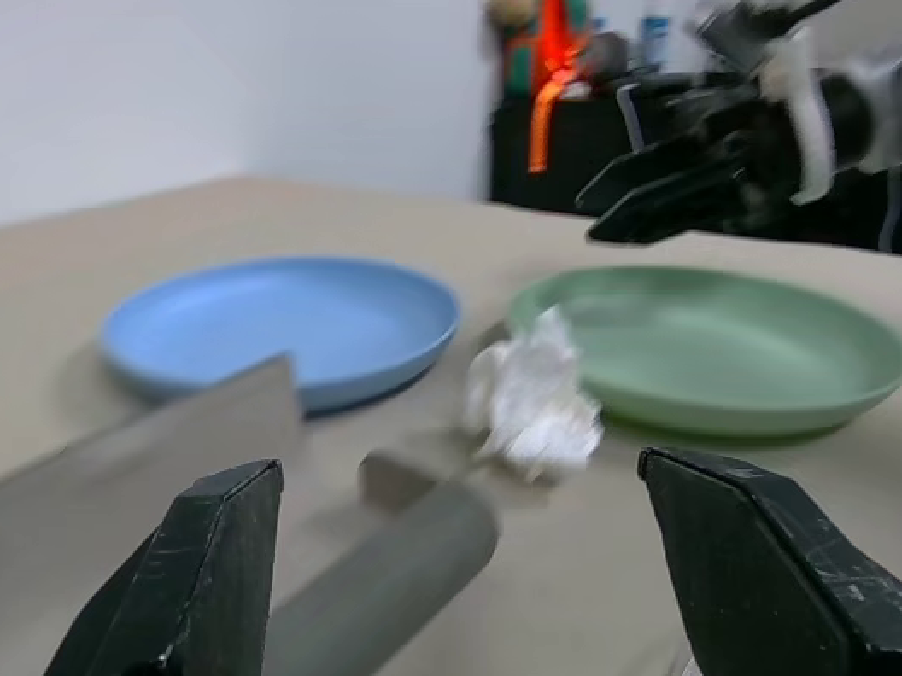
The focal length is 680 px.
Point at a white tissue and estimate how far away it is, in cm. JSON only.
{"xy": [525, 398], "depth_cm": 28.1}
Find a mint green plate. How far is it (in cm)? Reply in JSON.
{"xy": [692, 349], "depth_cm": 37.5}
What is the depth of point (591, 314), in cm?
41.5
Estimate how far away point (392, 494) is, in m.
0.25
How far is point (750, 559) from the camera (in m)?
0.07
